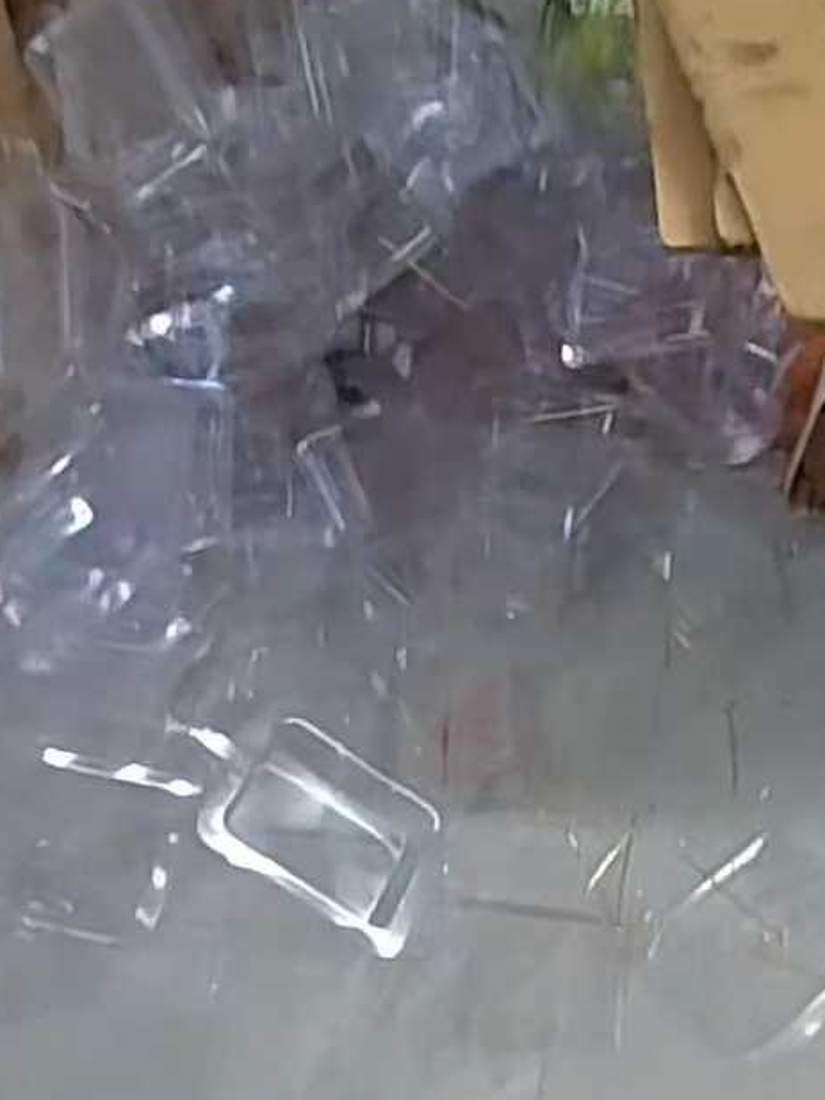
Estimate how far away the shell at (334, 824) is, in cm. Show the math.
Endpoints: (205, 799), (412, 925)
True size ≈ 9.8 cm
Apparent size = √((412 - 205)² + (925 - 799)²) = 242 px
Focal length ≈ 1200 px
Depth = focal length · true size / apparent size = 1200 · 9.8 / 242 = 48.6 cm
